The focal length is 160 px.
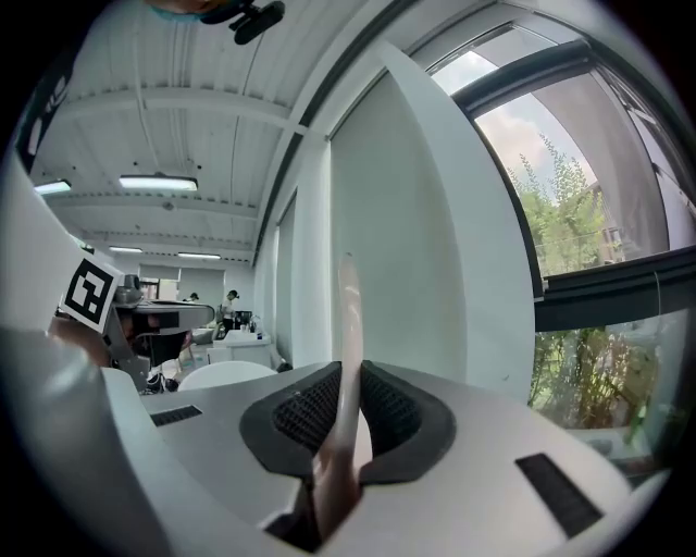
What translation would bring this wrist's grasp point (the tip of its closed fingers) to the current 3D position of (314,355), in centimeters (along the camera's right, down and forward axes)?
(-20.6, 40.7, 84.2)

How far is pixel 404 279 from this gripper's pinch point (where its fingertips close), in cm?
50.5

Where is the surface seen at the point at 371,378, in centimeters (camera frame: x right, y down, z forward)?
(1.3, 5.7, 8.7)

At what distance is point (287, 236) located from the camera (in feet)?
7.089

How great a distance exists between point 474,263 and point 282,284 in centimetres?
235.4

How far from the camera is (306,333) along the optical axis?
94.2cm

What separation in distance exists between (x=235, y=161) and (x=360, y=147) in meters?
2.044

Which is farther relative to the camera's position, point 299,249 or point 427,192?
point 299,249

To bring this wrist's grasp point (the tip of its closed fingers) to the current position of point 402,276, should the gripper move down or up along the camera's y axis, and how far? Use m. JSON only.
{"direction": "up", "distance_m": 0.065}

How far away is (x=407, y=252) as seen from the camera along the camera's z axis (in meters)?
0.558

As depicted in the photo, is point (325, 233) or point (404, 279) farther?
point (325, 233)

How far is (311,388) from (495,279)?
339 mm

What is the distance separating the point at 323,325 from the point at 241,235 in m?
4.157

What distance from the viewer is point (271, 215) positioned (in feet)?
9.034

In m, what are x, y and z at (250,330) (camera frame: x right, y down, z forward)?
(-1.621, 0.819, 2.409)

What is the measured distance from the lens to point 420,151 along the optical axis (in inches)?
19.58

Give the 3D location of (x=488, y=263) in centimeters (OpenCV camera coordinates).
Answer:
(26.0, -3.1, 25.3)

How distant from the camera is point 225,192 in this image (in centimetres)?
227.4

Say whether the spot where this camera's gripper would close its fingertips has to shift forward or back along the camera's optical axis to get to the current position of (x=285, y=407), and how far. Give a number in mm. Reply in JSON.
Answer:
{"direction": "back", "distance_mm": 51}

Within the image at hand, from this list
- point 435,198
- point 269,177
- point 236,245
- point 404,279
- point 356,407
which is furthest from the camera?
point 236,245

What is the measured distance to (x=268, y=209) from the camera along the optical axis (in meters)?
2.702

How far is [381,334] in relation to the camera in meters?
0.645

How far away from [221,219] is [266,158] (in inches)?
82.48

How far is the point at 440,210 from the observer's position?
0.446 metres

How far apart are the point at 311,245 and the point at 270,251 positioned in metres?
2.102

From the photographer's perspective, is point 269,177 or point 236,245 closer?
point 269,177

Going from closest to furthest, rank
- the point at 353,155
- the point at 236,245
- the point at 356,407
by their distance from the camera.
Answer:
the point at 356,407 < the point at 353,155 < the point at 236,245
